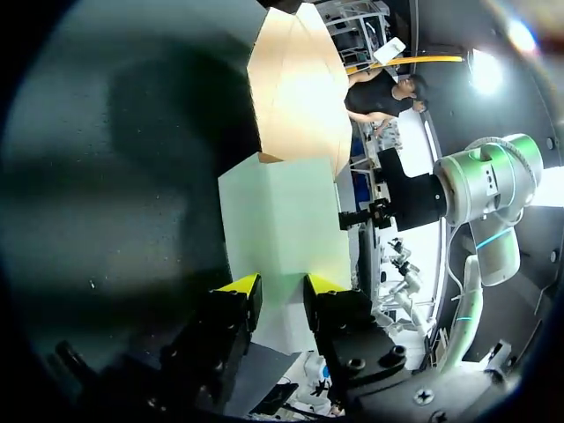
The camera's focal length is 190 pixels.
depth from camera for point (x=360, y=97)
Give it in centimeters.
~126.4 centimeters
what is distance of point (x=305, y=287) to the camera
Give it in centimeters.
~10.9 centimeters
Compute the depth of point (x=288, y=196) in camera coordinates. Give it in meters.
~0.114 meters
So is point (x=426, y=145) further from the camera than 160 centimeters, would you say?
yes
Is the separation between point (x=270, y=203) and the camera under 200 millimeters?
yes
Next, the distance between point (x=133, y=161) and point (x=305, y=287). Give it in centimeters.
~12.5 centimeters
